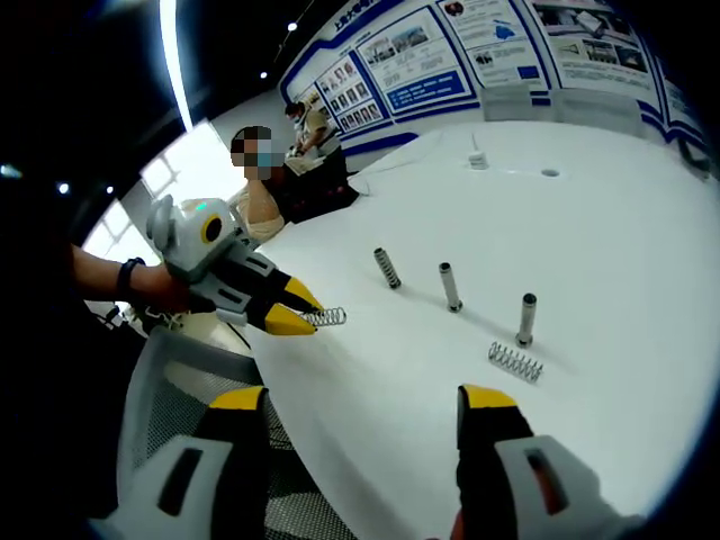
For my depth test, please say which of the surface at (378, 95) and the surface at (341, 288) is the farther object. Answer in JSON.
Answer:
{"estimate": "surface at (378, 95)"}
What's the z-distance of the surface at (512, 192) from the camera? Use mm. Answer in JSON.
Answer:
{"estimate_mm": 333}
I'm trying to tell which is farther from the camera, the surface at (484, 233) or the surface at (212, 242). Answer in JSON.
Answer:
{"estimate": "surface at (484, 233)"}
What's the depth of the surface at (371, 279) in this frame? Use mm. Answer in JSON.
Answer:
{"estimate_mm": 334}
